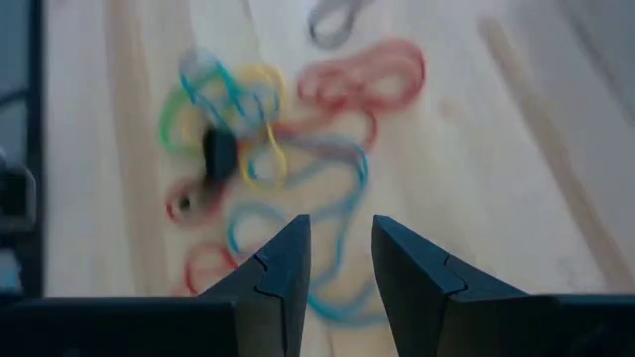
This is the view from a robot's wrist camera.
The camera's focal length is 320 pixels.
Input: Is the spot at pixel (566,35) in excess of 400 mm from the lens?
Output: No
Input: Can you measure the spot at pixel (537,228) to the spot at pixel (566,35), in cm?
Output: roughly 11.0 cm
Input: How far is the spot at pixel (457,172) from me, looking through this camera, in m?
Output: About 0.174 m.
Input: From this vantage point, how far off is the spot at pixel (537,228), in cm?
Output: Approximately 15.8 cm.
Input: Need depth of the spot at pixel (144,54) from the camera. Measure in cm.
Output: It's roughly 24.9 cm from the lens.
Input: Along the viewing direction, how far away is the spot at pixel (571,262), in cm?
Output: It's roughly 15.2 cm from the lens.
